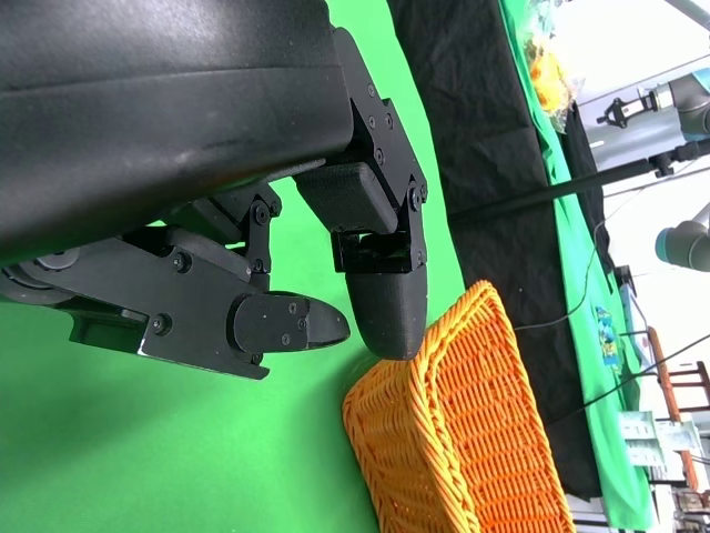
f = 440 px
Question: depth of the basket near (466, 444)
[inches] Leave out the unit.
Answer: 15.7

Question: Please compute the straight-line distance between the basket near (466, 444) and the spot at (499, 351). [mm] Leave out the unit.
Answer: 94

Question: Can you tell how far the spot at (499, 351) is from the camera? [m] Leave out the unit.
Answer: 0.382

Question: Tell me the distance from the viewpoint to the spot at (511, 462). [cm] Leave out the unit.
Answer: 39.2

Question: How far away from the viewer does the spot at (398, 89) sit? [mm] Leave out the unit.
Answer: 501

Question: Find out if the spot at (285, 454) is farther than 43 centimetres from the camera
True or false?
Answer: False

